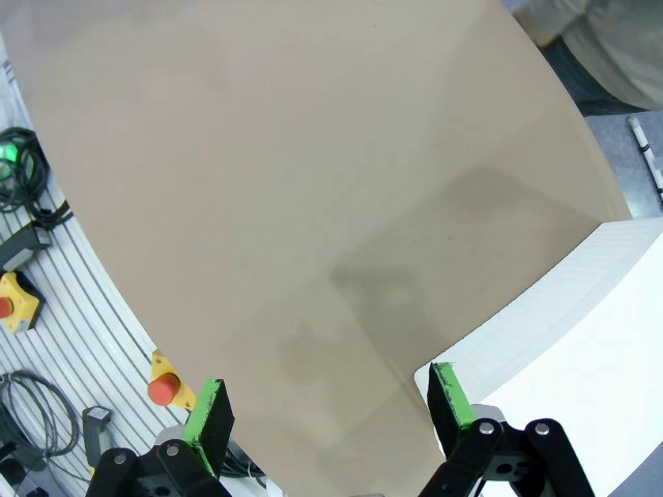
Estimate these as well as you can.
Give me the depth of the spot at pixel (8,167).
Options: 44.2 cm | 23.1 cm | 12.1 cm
44.2 cm
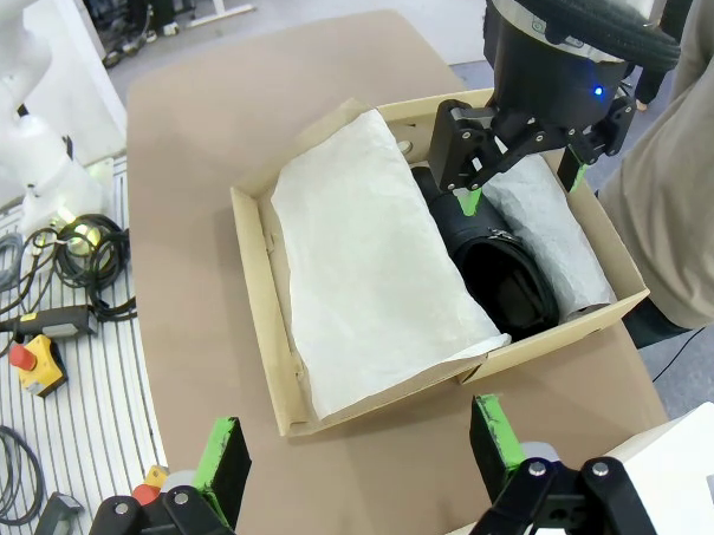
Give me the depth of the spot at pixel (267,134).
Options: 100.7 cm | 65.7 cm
65.7 cm
